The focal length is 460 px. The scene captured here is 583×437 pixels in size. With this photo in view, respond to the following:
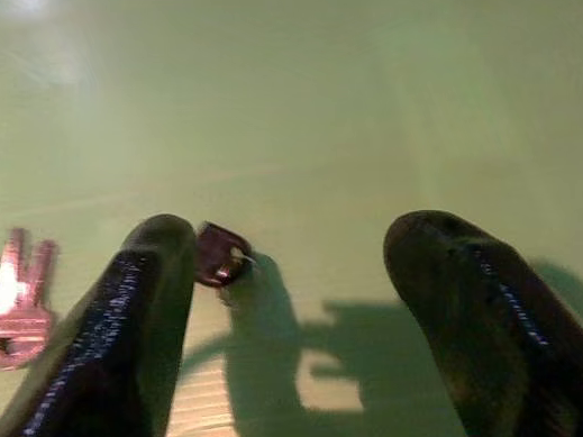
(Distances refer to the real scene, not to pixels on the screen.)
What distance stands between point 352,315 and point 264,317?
0.03 meters

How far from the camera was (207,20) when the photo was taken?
8.51 inches

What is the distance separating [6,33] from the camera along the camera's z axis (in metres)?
0.22

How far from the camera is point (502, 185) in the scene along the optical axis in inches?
6.23

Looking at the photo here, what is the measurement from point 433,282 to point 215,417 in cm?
8.0

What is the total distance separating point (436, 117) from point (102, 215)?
132 millimetres

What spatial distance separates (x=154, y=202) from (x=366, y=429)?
10.4 centimetres

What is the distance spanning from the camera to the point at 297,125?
0.588 ft

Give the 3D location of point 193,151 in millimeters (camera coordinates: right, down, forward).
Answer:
(-39, -27, 177)

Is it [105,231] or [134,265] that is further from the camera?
[105,231]

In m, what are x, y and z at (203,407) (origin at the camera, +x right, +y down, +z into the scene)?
(-0.026, 0.056, 0.133)

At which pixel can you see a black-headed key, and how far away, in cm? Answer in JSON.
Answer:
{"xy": [220, 255], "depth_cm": 15.0}

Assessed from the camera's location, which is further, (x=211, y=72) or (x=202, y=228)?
(x=211, y=72)

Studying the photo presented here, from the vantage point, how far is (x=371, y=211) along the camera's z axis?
0.16 m

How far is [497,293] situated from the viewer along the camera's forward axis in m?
0.07

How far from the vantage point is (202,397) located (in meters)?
0.13

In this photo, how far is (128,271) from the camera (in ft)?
0.24

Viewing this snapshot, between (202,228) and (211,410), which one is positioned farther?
(202,228)
